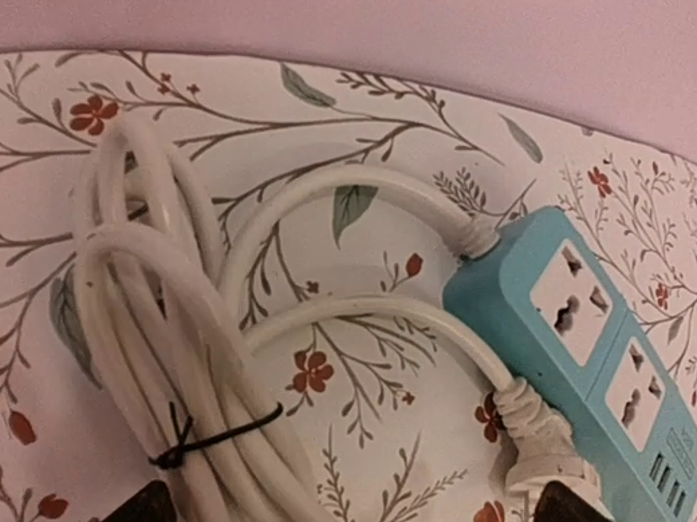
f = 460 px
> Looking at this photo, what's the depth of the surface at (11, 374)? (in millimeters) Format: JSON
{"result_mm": 101}
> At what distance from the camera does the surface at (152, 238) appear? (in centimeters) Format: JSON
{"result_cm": 8.5}
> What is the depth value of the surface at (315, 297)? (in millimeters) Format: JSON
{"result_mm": 142}
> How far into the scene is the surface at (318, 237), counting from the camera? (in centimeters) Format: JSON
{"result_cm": 14.8}
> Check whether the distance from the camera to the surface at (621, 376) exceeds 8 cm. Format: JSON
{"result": true}
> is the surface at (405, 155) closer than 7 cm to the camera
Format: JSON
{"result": false}
